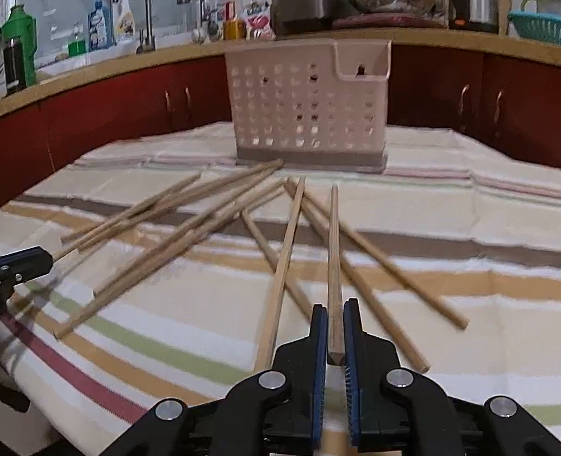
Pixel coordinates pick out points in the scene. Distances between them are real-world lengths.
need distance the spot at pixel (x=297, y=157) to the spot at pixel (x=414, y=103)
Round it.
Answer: approx. 0.50 m
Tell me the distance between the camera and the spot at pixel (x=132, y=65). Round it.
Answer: approx. 0.77 m
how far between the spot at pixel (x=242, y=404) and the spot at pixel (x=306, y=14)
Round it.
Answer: approx. 1.26 m
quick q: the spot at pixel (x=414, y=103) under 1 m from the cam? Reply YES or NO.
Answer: YES
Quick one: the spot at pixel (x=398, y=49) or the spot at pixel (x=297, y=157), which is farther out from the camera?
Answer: the spot at pixel (x=398, y=49)
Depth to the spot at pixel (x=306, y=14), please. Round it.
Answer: approx. 1.03 m
